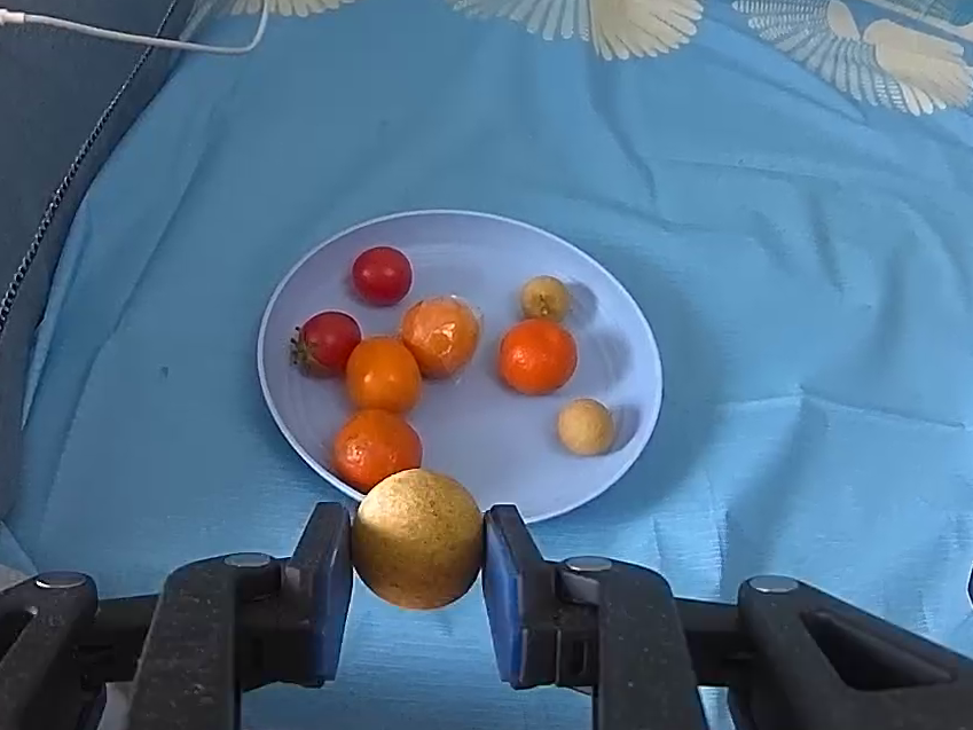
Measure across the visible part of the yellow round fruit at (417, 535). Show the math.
True span ≈ 2.2 cm
Edges: (417, 469), (417, 607)
Span in the image = 607 - 469 = 138 px
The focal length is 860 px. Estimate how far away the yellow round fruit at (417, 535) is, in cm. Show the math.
Depth = focal length · true span / span in the image = 860 · 2.2 / 138 = 13.7 cm
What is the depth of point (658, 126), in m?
0.588
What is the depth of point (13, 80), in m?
0.385
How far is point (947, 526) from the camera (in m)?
0.379
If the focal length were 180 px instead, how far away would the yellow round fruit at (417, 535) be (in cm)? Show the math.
Depth = focal length · true span / span in the image = 180 · 2.2 / 138 = 2.9 cm
